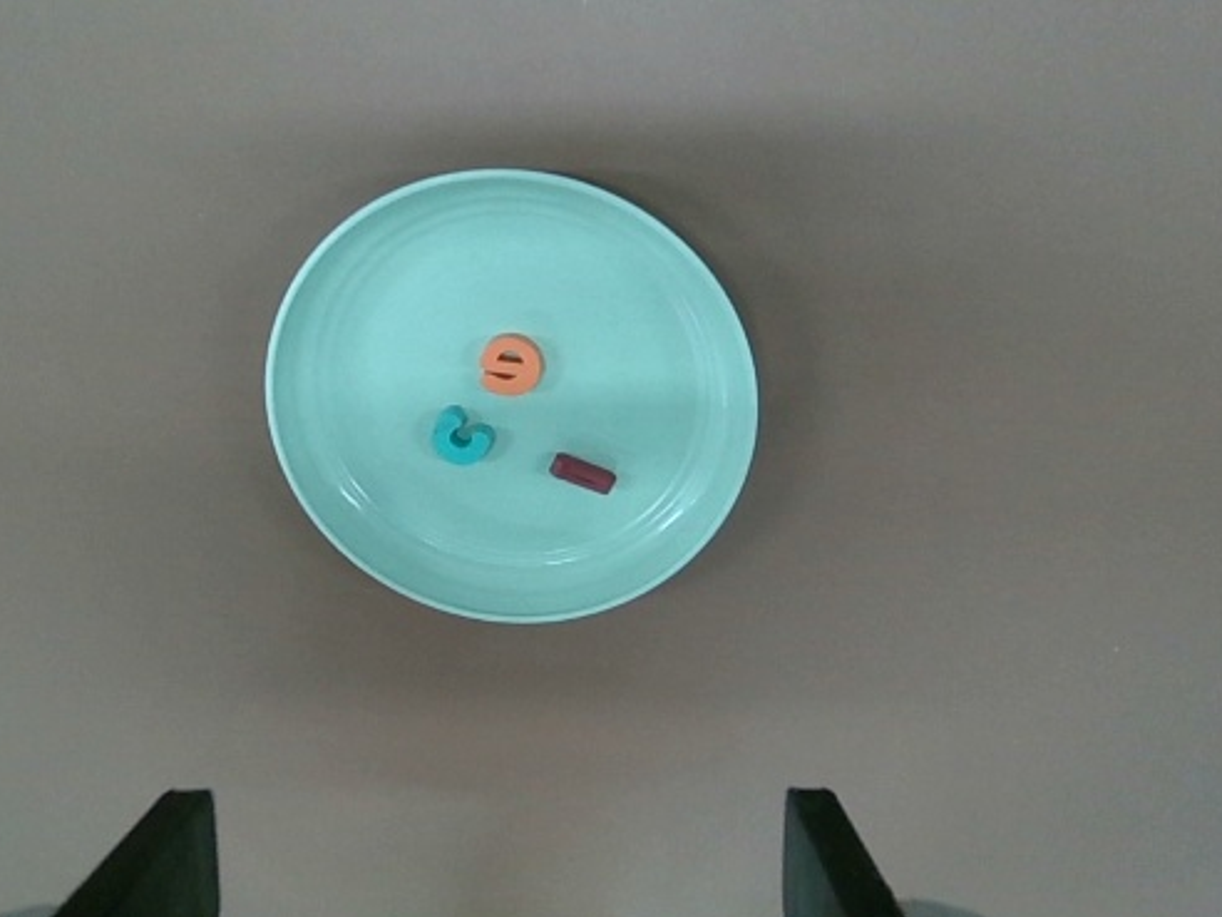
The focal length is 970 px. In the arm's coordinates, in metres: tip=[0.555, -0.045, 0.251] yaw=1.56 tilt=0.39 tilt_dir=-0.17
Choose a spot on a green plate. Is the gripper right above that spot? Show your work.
Green plate: at (510, 249)
Spot straight below the gripper: (574, 311)
Gap right in the image ≈ -0.025 m
Gap up in the image ≈ 0.026 m
Image right, in the arm's axes = (cos(yaw), sin(yaw)) = (cos(1.56), sin(1.56)) = (0.011, 1.000)
Image up, in the arm's axes = (-sin(yaw), cos(yaw)) = (-1.000, 0.011)
Move = gap right × image right + gap up × image up = -0.025 × (0.011, 1.000) + 0.026 × (-1.000, 0.011) = (-0.026, -0.025) m
New position = tip + move = (0.555, -0.045) + (-0.026, -0.025) = (0.529, -0.070) m
Length of the move = √((-0.026)² + (-0.025)²) = 0.036 m
Lined up (within 0.02 m)? 0.036 ≥ 0.02, so no
